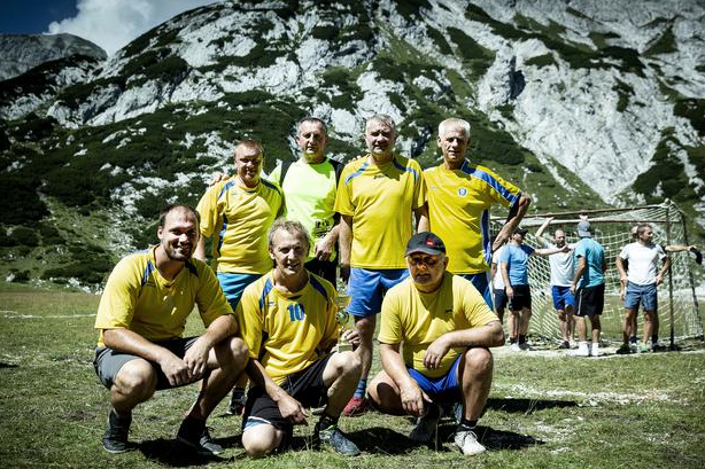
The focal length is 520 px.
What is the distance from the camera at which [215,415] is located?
206 inches

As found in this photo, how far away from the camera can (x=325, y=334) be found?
14.0ft

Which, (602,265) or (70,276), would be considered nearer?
(602,265)

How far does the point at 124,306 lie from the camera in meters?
3.81

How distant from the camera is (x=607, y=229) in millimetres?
19023

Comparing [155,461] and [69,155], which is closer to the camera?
[155,461]

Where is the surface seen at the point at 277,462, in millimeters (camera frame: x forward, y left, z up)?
(3618, 534, -1619)

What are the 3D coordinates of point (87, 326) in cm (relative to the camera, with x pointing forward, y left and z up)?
(1368, 713, -247)

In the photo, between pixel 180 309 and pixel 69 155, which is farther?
pixel 69 155

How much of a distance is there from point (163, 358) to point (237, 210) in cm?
228

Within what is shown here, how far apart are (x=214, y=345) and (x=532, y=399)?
3.91 metres

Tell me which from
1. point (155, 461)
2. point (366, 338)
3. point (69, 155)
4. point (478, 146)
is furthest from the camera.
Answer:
point (478, 146)

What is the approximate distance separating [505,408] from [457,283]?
2123mm

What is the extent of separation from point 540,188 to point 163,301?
72.2 m

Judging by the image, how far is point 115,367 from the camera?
3751 millimetres

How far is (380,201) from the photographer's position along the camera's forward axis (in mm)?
5352

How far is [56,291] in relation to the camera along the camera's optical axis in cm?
3248

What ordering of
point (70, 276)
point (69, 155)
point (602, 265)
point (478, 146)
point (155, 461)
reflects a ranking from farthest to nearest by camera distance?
point (478, 146)
point (69, 155)
point (70, 276)
point (602, 265)
point (155, 461)

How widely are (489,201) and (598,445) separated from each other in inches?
101

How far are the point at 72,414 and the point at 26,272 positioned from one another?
118ft

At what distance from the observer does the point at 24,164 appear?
60588mm

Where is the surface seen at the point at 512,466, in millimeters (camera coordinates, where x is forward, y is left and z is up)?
(3549, -1101, -1595)

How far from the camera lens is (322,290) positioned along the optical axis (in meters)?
4.25
